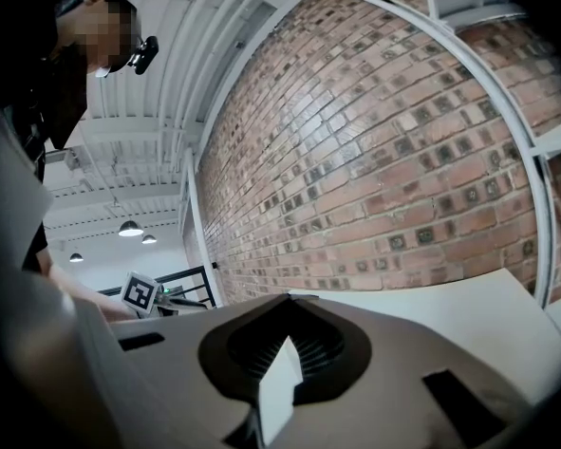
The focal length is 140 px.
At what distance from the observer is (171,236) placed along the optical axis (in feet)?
11.583

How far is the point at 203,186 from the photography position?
5.820ft

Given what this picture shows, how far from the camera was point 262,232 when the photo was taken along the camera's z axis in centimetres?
83.2

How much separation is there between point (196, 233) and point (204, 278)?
0.586 meters

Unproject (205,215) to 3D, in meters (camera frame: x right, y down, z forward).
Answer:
(-1.024, -0.129, 1.849)

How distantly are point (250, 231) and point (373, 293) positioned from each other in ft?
2.528

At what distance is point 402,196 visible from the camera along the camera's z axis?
0.308 metres

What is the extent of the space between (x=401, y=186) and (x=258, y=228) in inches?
28.66

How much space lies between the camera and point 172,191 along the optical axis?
8.936ft

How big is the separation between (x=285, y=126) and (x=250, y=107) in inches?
16.55

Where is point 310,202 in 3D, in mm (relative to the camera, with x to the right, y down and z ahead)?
(119, -86, 549)

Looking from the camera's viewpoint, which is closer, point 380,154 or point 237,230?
point 380,154

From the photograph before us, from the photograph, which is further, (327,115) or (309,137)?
(309,137)

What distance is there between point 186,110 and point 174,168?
49.15 inches

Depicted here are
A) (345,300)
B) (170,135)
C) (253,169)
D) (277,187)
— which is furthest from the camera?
(170,135)

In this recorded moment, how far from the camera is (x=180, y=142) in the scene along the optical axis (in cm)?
167.0

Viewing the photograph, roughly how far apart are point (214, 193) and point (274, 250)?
1064 mm

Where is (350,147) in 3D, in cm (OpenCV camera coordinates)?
(22.2, -24.7, 39.5)

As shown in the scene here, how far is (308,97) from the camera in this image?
46.5 centimetres

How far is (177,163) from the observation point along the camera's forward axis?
7.091 feet

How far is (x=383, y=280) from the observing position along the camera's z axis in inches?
14.64

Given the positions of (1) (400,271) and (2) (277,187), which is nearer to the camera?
(1) (400,271)

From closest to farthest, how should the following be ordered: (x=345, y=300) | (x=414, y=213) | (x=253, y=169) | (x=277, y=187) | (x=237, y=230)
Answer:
(x=414, y=213)
(x=345, y=300)
(x=277, y=187)
(x=253, y=169)
(x=237, y=230)
